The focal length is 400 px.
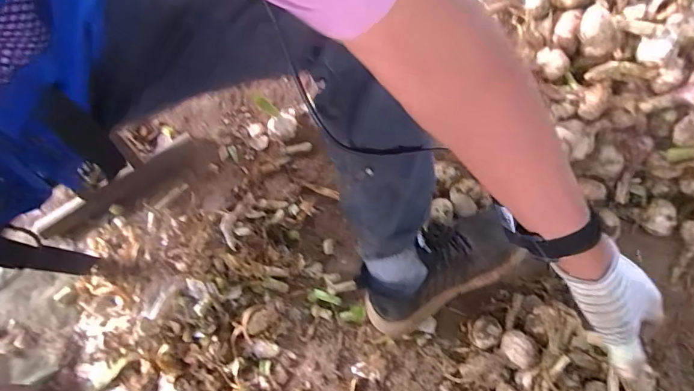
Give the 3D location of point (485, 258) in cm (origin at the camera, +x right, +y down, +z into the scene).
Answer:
(18.0, 8.2, 52.2)

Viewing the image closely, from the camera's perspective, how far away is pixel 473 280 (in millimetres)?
544

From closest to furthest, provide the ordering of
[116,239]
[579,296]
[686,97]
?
[579,296] → [686,97] → [116,239]

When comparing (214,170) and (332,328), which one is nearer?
(332,328)

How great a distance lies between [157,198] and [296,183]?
0.231 meters

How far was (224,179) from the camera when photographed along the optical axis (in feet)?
2.241

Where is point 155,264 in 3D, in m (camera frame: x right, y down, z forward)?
(-0.286, 0.104, 0.602)

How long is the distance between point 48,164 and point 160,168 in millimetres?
314

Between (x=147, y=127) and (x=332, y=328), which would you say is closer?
(x=332, y=328)

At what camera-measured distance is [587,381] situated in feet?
1.847

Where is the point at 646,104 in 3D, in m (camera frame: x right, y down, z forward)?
(0.407, -0.123, 0.547)

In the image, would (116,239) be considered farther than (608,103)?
Yes

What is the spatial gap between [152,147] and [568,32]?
0.667m

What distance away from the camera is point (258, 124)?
2.324 feet

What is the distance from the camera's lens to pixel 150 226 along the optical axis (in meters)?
0.650

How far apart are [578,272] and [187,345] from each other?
511 mm

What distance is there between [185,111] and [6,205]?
35.6cm

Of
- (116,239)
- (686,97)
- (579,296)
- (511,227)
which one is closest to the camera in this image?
(579,296)

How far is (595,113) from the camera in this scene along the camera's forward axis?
552mm

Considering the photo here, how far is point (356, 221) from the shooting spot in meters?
0.486

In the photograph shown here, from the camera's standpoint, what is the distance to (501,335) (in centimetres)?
56.4

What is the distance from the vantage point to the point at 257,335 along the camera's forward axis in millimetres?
599

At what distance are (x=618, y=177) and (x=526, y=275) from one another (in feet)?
0.645
